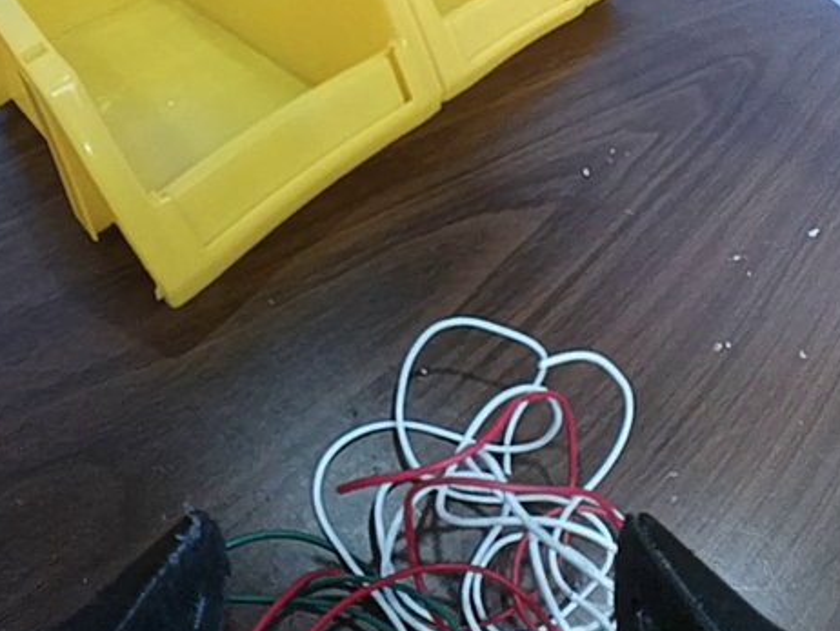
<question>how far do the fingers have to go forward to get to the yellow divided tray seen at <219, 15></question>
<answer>0.211m.</answer>
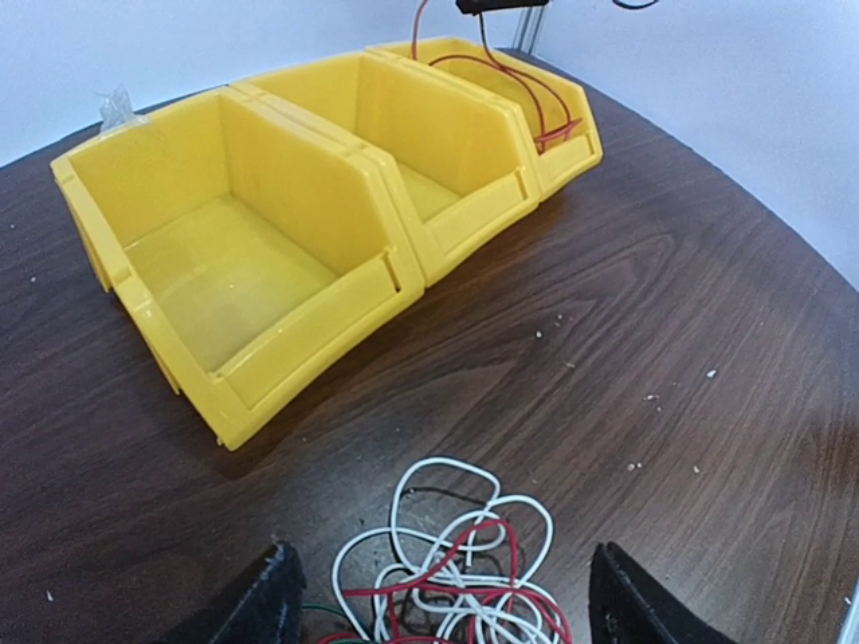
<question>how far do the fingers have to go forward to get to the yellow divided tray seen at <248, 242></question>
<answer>0.191m.</answer>
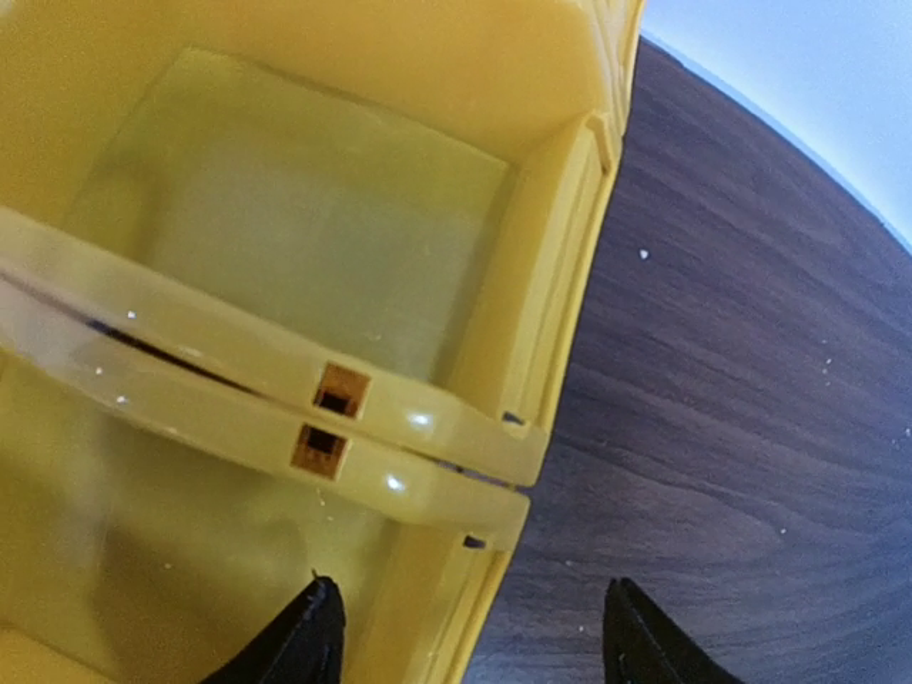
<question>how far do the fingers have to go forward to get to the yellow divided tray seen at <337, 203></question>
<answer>0.096m.</answer>
